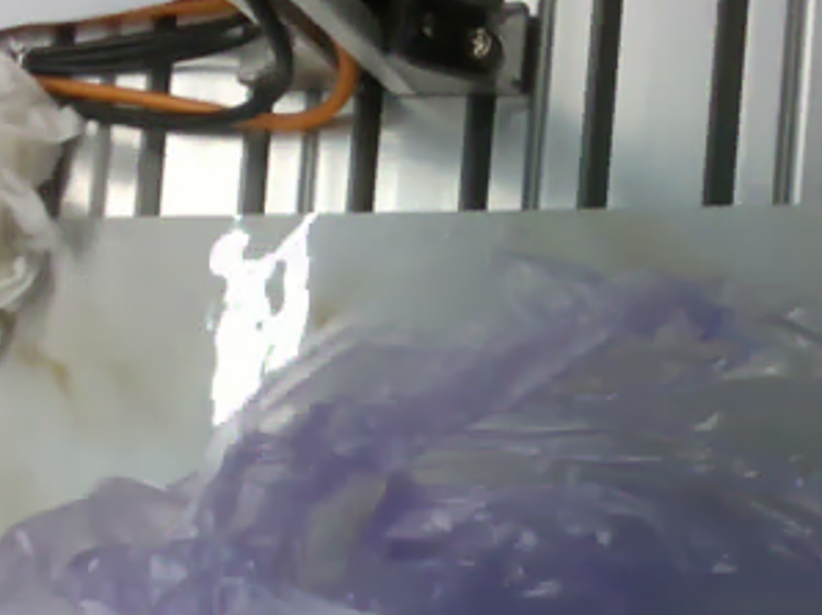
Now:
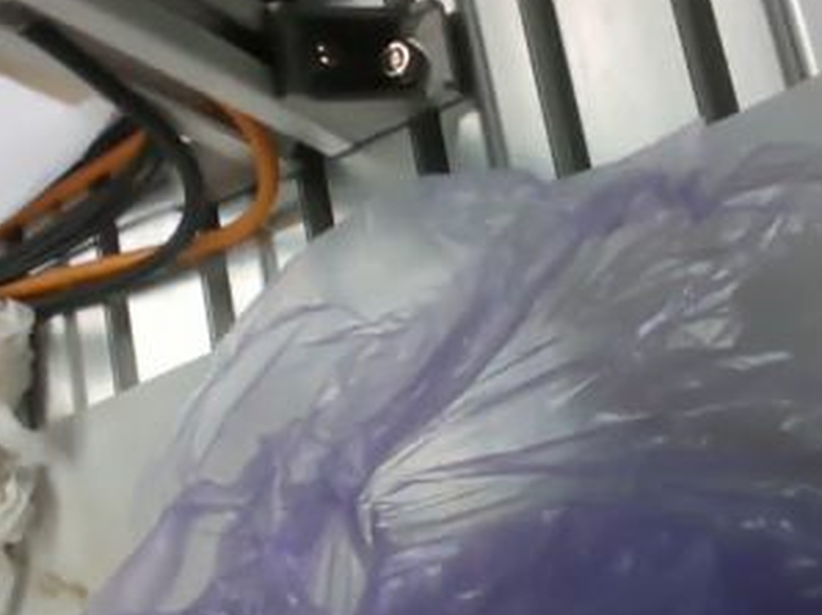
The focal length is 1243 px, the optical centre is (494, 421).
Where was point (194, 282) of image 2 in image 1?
[235, 144]
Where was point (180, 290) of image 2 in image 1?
[220, 145]
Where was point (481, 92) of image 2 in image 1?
[537, 92]
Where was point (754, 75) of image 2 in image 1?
[752, 183]
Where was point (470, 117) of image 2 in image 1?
[521, 112]
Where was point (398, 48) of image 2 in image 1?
[483, 34]
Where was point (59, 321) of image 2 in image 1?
[94, 125]
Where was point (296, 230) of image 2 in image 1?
[342, 135]
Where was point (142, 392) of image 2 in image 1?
[161, 224]
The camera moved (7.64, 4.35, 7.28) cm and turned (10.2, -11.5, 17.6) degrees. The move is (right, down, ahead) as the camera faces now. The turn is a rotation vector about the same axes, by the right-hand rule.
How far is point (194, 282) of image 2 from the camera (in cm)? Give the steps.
Same point in image 1: (235, 144)
Lens distortion: small
Without the rotation = (235, 144) rotated by (-10.2, 11.5, -17.6) degrees = (452, 421)
Shift in x = 452 − 194 = 258 px
Pixels from centre = 452 − 494 = -42 px
Depth = (focal length × move right − pixels from centre × move ahead) / shift = (1243 × 7.64 − (-42) × 7.28) / 258 = (9496.52 − (-305.76)) / 258 = 9802.28 / 258 = 38.0 cm
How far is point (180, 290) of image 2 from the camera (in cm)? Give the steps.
Same point in image 1: (220, 145)
Lens distortion: small
Without the rotation = (220, 145) rotated by (-10.2, 11.5, -17.6) degrees = (439, 426)
Shift in x = 439 − 180 = 259 px
Pixels from centre = 439 − 494 = -55 px
Depth = (focal length × move right − pixels from centre × move ahead) / shift = (1243 × 7.64 − (-55) × 7.28) / 259 = (9496.52 − (-400.4)) / 259 = 9896.92 / 259 = 38.2 cm
